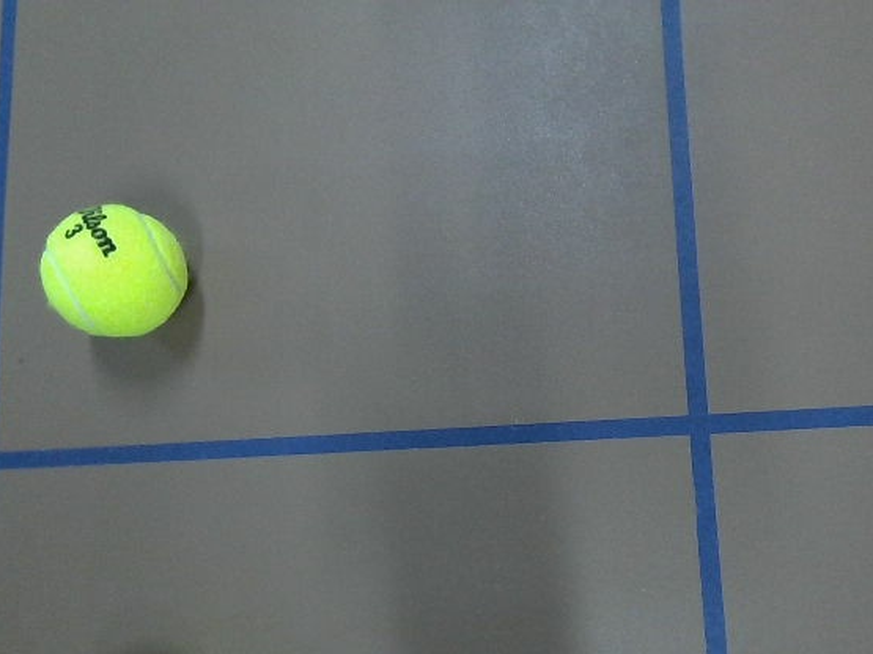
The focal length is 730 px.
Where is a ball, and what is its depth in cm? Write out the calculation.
Location: (114, 275)
Edges: (114, 205), (114, 335)
Apparent span = 335 − 205 = 130 px
Physical span ≈ 6.8 cm
Depth = focal length × physical span ÷ apparent span = 730 × 6.8 ÷ 130 = 38.2 cm
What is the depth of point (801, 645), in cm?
35.8
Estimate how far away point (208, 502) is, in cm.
40.6
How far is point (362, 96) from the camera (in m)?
0.42
